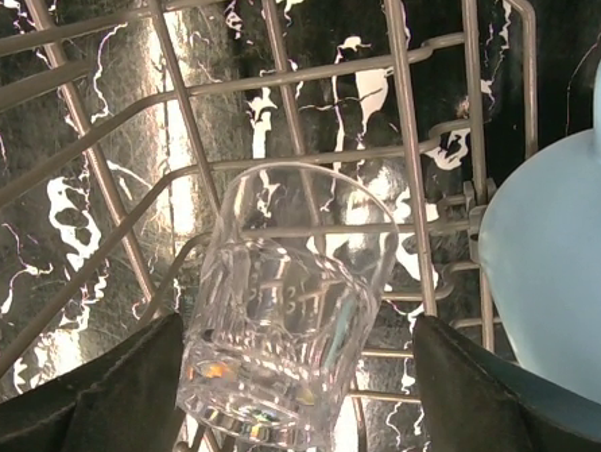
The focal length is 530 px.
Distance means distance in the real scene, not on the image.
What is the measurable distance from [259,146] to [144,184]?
0.06 m

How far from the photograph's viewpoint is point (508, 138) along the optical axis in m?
0.22

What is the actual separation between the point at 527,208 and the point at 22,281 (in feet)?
0.84

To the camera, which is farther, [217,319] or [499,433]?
[217,319]

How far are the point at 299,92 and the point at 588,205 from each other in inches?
4.87

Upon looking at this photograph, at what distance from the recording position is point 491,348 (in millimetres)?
238

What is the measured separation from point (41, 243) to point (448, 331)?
225mm

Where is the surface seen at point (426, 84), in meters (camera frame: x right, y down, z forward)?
(0.051, -0.057, 0.218)

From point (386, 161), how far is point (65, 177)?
0.15 meters

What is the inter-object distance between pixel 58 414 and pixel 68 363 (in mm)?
255

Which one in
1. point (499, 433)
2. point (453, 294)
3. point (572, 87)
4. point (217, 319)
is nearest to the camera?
point (499, 433)

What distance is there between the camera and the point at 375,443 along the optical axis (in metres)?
0.30

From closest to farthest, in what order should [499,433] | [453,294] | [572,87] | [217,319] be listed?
[499,433] → [217,319] → [572,87] → [453,294]

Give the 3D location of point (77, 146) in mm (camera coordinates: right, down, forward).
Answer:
(-62, -22, 149)

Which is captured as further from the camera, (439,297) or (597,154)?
(439,297)

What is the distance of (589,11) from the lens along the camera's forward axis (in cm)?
20.0

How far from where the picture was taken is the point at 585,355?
0.417 ft

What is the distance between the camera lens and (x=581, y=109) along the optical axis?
0.703 ft

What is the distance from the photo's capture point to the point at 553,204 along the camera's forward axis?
0.515ft

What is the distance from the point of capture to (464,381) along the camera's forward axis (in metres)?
0.10

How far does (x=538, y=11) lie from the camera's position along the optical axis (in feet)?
0.66

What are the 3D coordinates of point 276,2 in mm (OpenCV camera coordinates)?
(-9, -88, 212)

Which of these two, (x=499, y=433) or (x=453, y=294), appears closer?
(x=499, y=433)
